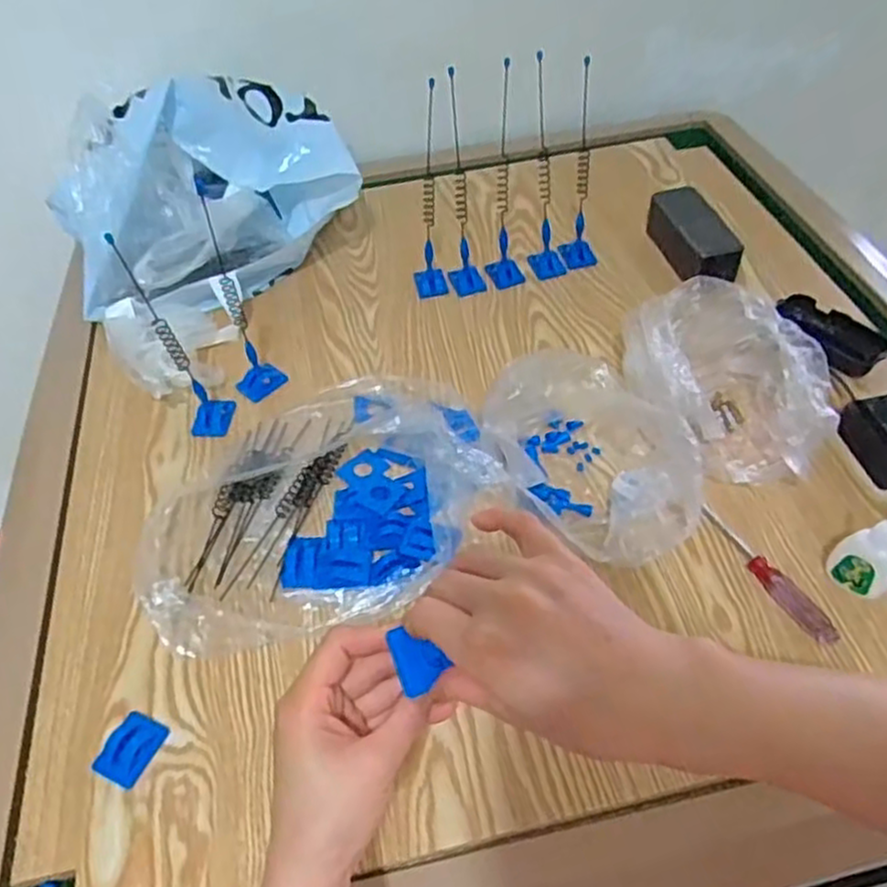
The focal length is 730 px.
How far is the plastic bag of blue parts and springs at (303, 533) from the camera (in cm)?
60.8
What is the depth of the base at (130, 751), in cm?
51.1
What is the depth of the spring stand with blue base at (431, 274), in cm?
75.0
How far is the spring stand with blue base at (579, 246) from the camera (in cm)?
77.3
